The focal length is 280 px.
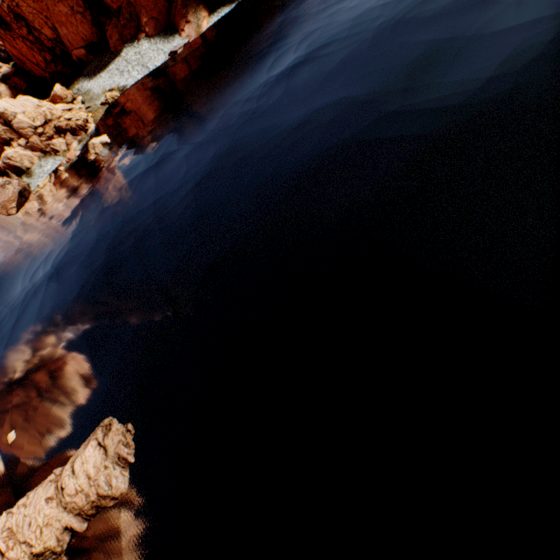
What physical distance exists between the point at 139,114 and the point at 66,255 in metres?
17.0

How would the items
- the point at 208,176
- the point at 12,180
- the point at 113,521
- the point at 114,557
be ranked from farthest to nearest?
1. the point at 12,180
2. the point at 208,176
3. the point at 113,521
4. the point at 114,557

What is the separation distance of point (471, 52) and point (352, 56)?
19.6 ft

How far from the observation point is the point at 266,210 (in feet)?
36.8

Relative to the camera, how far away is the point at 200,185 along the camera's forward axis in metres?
14.5

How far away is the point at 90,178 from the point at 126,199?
28.4 ft

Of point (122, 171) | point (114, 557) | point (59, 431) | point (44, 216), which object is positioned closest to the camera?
point (114, 557)

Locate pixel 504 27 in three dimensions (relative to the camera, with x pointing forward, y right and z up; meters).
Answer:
(10.67, 8.55, 9.62)

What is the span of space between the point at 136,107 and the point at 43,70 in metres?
40.6

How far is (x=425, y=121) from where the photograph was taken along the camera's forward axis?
991 cm

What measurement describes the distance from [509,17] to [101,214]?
2253cm

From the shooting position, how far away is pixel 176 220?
45.3 ft

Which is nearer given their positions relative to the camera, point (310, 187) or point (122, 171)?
point (310, 187)

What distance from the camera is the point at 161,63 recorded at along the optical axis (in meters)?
33.7

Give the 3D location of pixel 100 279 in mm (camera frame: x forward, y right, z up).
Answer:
(14062, -9031, 22)

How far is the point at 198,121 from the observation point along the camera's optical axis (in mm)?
19203

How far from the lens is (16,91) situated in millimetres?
52844

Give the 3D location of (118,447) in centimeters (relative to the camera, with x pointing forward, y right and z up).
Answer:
(825, -476, -494)

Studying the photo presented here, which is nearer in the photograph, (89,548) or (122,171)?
(89,548)

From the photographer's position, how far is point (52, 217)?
2202 centimetres

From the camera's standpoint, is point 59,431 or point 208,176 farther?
point 208,176

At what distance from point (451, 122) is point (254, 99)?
12.1 m

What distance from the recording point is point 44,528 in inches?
298
